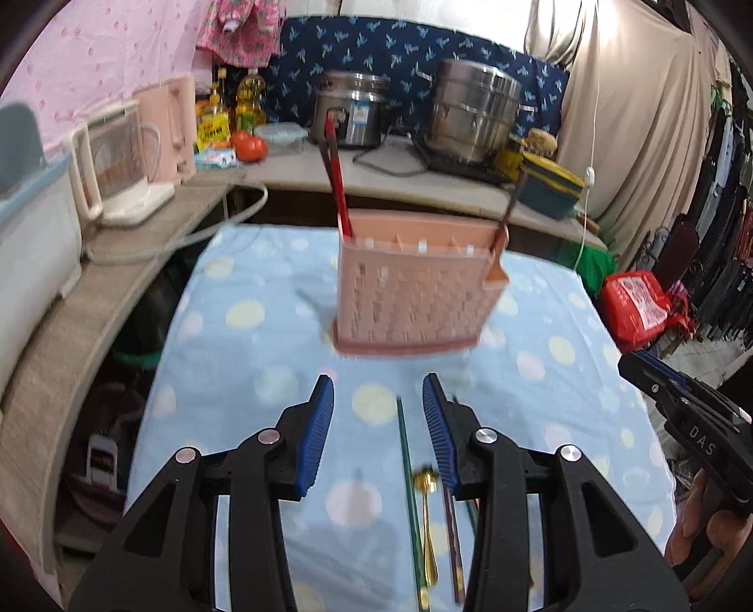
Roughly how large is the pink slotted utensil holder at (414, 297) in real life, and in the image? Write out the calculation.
True span: about 15.6 cm
Edges: (417, 353), (427, 214)
Apparent span = sqrt((427 - 417)^2 + (353 - 214)^2) = 139 px
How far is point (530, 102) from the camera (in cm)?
82.6
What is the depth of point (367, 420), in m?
0.270
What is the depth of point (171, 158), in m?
0.423
